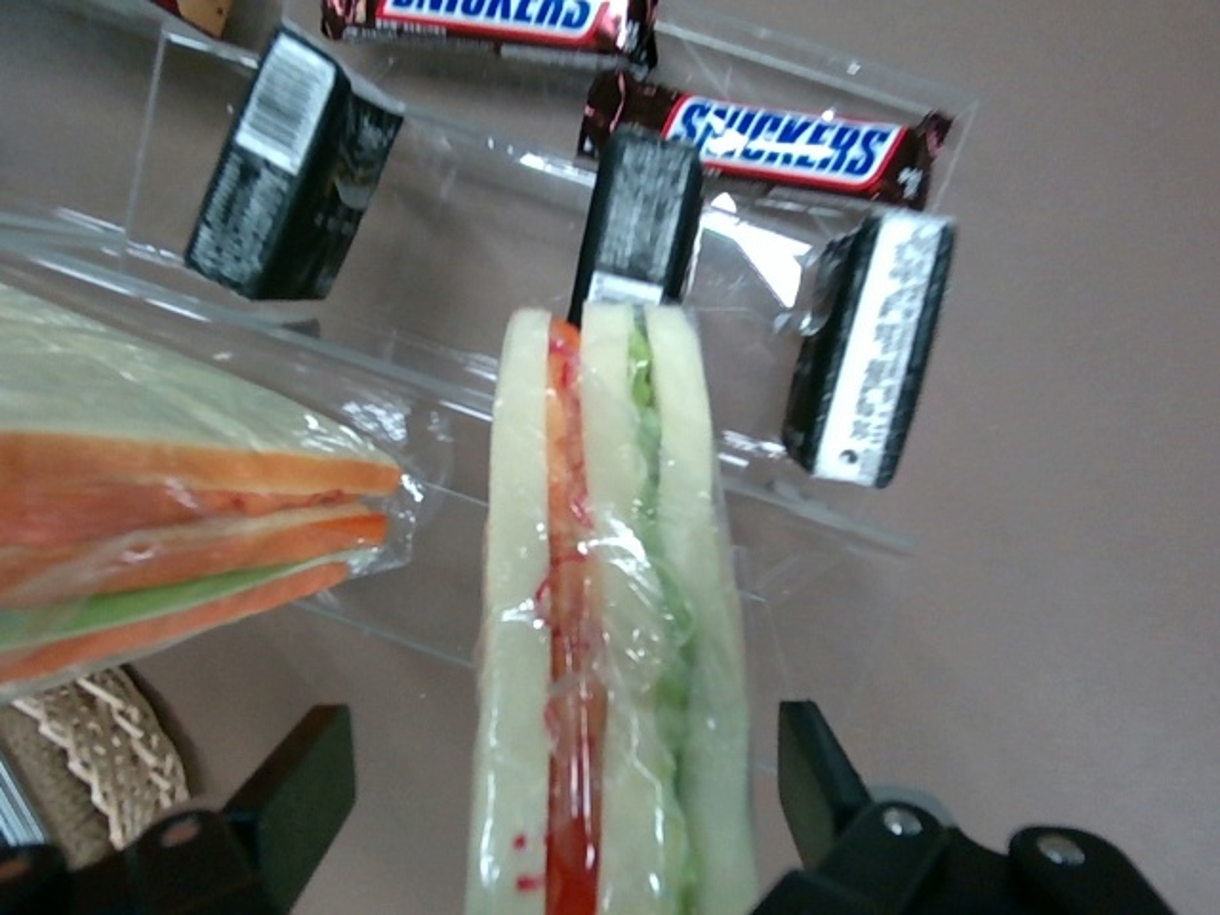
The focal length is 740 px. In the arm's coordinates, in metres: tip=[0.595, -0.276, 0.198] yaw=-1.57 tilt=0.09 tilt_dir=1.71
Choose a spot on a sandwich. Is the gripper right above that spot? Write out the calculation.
Sandwich: at (610, 650)
Where the gripper would land: (572, 710)
Error right in the image ≈ 0.011 m
Error up in the image ≈ 0.021 m
Image right, in the arm's axes = (cos(yaw), sin(yaw)) = (cos(-1.57), sin(-1.57)) = (0.001, -1.000)
Image up, in the arm's axes = (-sin(yaw), cos(yaw)) = (1.000, 0.001)
Move = error right * image right + error up * image up = 0.011 * (0.001, -1.000) + 0.021 * (1.000, 0.001) = (0.021, -0.011) m
New position = tip + move = (0.595, -0.276) + (0.021, -0.011) = (0.616, -0.287) m
Distance to move = sqrt(0.021^2 + (-0.011)^2) = 0.024 m
Lined up (within 0.02 m)? 0.024 >= 0.02, so no
